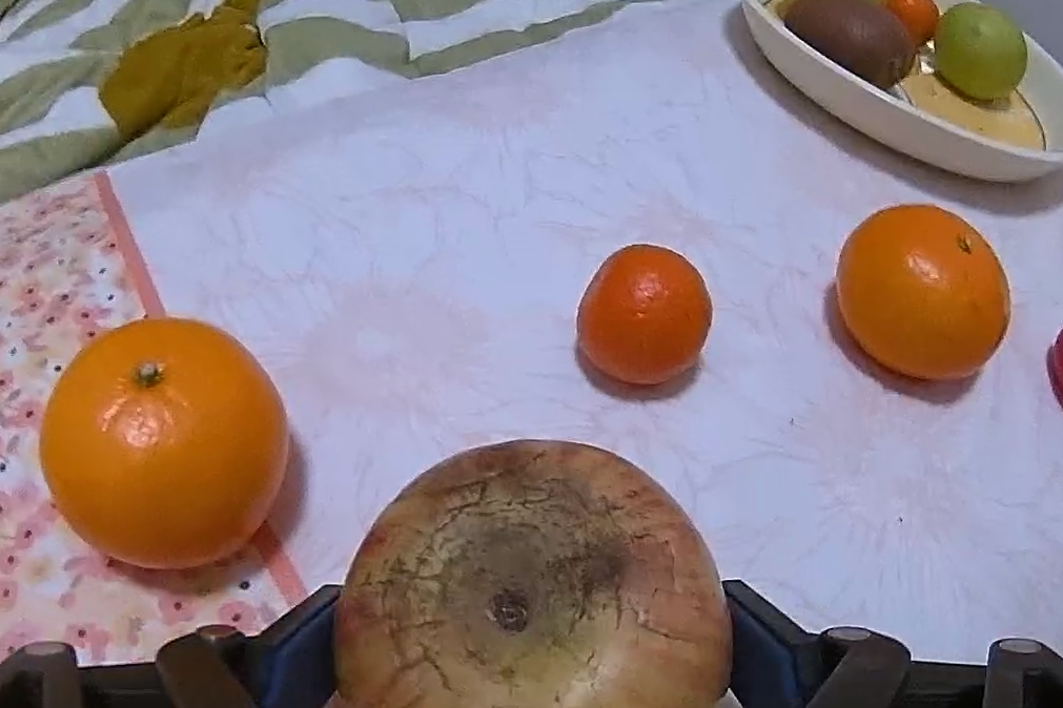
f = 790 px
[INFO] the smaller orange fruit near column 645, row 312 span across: 3.4 cm
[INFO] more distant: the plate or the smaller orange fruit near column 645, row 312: the plate
